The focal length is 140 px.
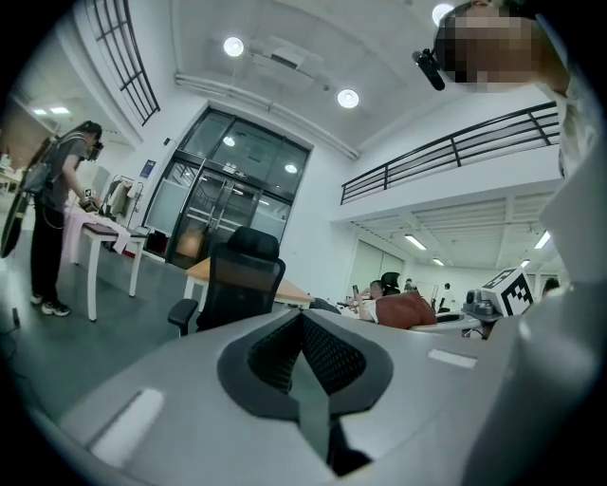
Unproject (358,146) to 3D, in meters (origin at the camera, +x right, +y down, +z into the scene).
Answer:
(1.749, -2.969, 3.919)

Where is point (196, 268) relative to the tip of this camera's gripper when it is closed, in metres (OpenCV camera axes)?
(-0.767, 0.145, 0.780)

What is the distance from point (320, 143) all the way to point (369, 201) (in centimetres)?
260.0

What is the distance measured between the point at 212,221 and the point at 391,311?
3665 millimetres

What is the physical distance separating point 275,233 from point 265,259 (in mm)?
2785

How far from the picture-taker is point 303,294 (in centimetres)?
123.0

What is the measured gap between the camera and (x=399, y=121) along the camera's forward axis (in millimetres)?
2499

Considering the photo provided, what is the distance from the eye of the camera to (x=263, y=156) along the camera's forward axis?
3622 millimetres

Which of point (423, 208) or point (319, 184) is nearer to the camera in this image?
point (423, 208)

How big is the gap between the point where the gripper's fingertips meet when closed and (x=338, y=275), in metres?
4.212

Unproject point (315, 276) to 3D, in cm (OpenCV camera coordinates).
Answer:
(33.9, 96.6, 376.4)

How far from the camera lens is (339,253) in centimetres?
411.9

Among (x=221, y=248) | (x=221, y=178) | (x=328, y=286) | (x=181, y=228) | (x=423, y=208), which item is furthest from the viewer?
(x=328, y=286)

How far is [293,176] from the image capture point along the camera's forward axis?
13.152 feet

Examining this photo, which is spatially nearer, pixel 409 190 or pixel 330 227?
pixel 409 190

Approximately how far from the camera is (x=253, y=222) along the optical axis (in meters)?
3.473

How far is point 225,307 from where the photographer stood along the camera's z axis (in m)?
0.770

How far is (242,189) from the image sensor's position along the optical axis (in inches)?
131.22

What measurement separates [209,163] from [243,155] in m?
0.932

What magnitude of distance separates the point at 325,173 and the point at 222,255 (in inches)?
157.50

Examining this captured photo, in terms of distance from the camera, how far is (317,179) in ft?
12.829

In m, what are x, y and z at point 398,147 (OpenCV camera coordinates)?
(2.242, -2.170, 2.646)

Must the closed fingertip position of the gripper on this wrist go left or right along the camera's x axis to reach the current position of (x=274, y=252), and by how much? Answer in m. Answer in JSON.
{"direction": "left", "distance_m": 0.202}

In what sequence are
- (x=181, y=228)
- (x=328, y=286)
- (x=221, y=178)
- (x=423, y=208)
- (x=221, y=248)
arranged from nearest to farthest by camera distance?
(x=221, y=248)
(x=423, y=208)
(x=181, y=228)
(x=221, y=178)
(x=328, y=286)

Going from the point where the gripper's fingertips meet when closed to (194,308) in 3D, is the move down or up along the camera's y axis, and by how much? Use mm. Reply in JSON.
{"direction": "down", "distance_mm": 251}

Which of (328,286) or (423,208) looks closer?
(423,208)

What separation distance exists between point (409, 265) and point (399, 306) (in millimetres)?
7142
